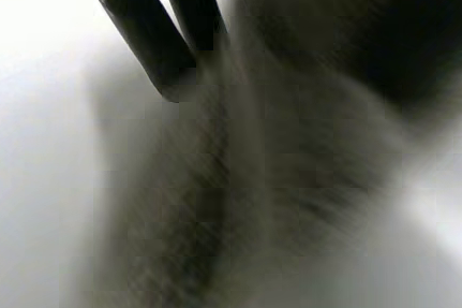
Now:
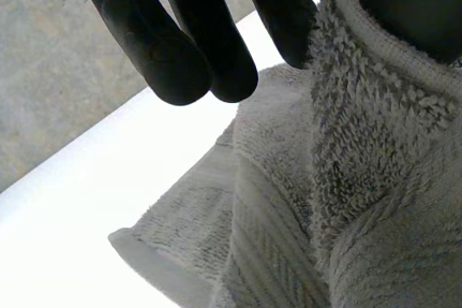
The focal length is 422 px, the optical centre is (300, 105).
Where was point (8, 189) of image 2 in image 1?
out of view
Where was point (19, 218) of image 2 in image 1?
out of view
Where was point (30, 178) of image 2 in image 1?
out of view
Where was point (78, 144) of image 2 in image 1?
out of view
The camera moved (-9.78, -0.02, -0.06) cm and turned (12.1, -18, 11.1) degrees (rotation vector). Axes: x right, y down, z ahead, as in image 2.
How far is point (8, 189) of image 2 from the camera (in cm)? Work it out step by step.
In image 1: out of view, so can't triangulate
Depth by eye ≈ 60.4 cm
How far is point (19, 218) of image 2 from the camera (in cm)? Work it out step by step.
In image 1: out of view, so can't triangulate
Depth by eye ≈ 48.6 cm
